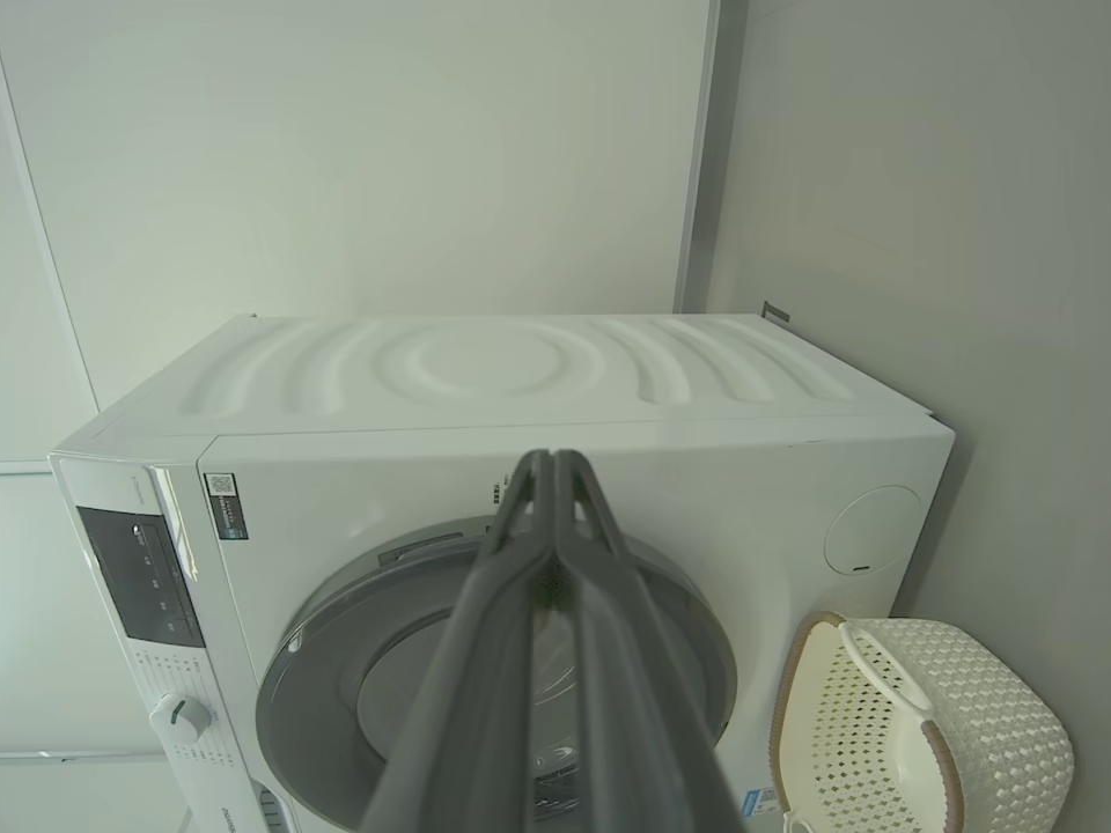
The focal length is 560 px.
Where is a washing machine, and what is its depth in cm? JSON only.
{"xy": [284, 481], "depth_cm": 48.3}
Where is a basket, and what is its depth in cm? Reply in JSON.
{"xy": [911, 753], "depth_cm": 57.6}
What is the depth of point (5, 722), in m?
1.301
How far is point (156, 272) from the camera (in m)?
0.976
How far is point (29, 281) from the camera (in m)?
0.945
